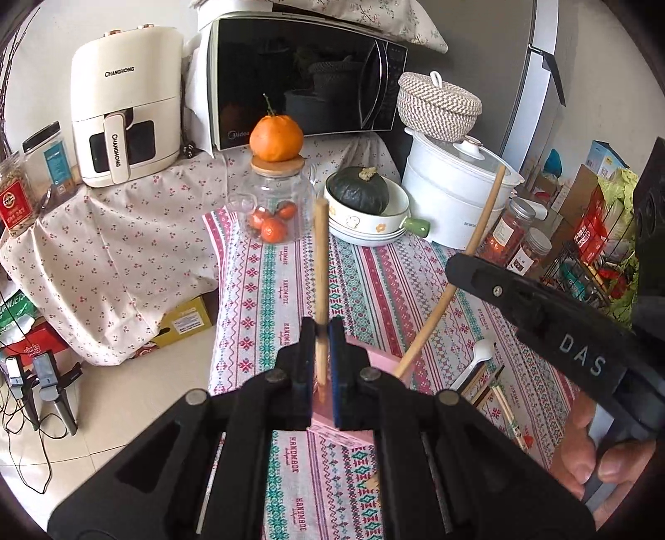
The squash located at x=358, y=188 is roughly 101 mm across.
